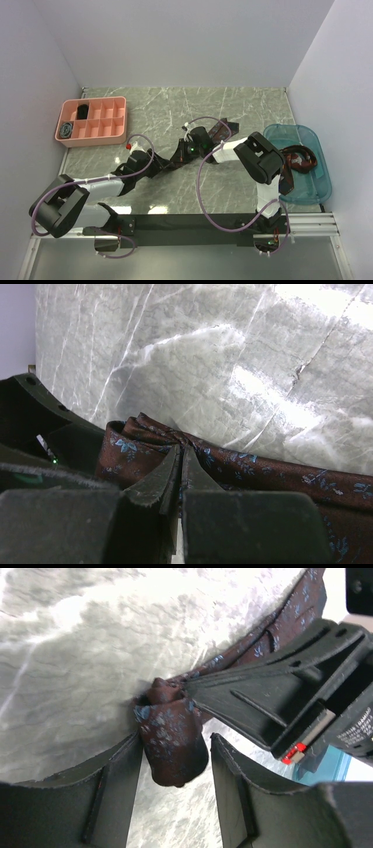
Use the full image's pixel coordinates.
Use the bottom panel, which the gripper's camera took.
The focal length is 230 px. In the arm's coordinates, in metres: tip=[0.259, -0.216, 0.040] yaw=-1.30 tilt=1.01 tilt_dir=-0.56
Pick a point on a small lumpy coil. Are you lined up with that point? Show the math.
Small lumpy coil: at (172, 743)
Going straight down, the gripper lands at: (176, 736)
Error right in the picture ≈ -0.012 m
Error up in the picture ≈ 0.001 m
Picture right, in the arm's axes = (cos(yaw), sin(yaw)) = (cos(-1.30), sin(-1.30)) = (0.267, -0.964)
Picture up, in the arm's axes = (-sin(yaw), cos(yaw)) = (0.964, 0.267)
Move = error right × picture right + error up × picture up = -0.012 × (0.267, -0.964) + 0.001 × (0.964, 0.267) = (-0.002, 0.012) m
Target = tip + move = (0.259, -0.216) + (-0.002, 0.012) = (0.257, -0.204) m
Distance to move = √((-0.002)² + 0.012²) = 0.012 m
Lined up (within 0.02 m)? 0.012 < 0.02, so yes
